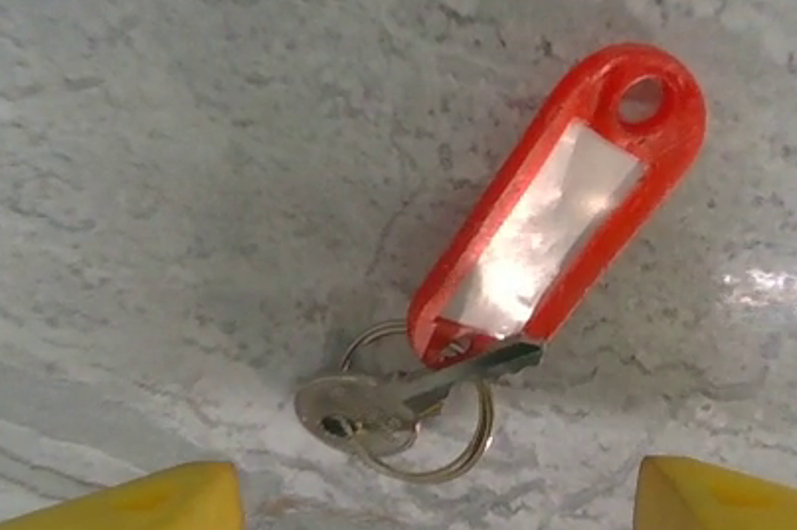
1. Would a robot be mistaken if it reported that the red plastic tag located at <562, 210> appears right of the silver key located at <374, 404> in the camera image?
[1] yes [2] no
[2]
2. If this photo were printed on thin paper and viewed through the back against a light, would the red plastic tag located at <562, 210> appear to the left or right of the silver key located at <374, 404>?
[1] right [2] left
[2]
